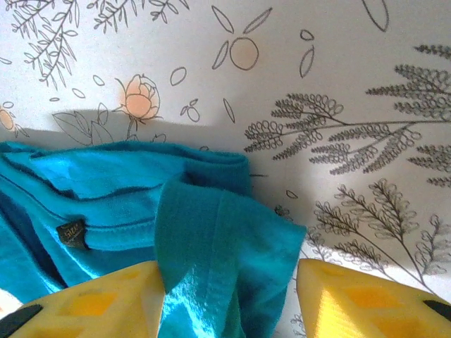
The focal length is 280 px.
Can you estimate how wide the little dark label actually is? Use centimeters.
1.3
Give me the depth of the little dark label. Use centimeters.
13.0
